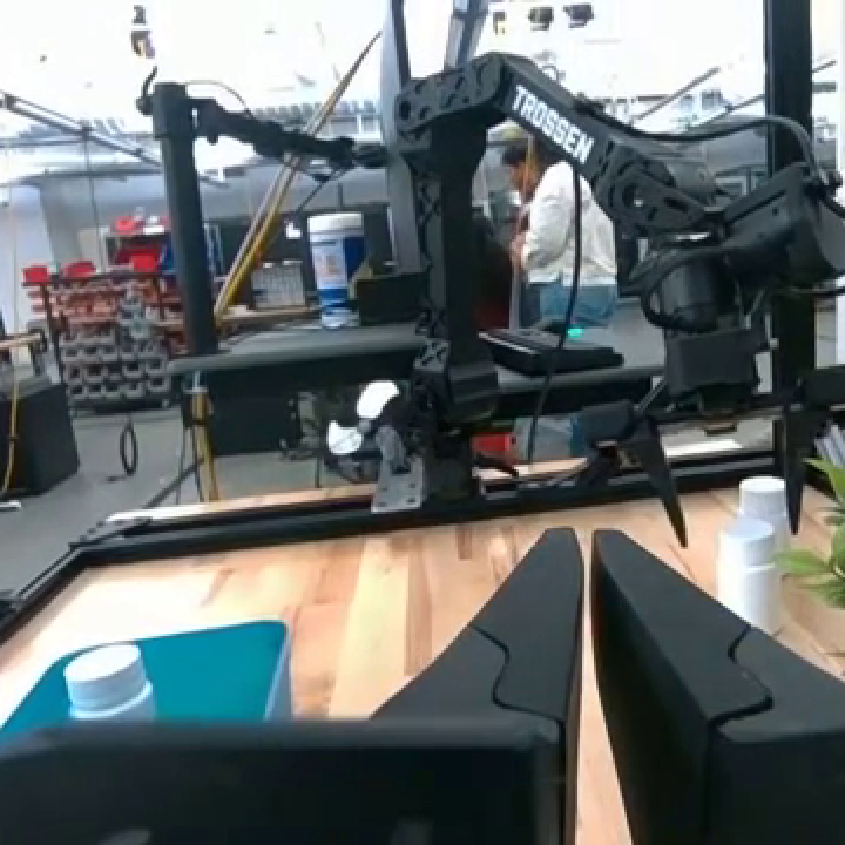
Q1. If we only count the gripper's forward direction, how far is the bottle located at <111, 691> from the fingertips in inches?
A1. 8.8 inches

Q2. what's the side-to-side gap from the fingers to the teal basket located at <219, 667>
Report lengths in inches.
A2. Left by 7.2 inches

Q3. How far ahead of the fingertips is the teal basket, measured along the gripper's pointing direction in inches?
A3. 10.4 inches

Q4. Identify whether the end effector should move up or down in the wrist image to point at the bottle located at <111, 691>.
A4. Down

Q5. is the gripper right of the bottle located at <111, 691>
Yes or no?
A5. Yes

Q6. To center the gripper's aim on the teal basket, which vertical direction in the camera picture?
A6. Down

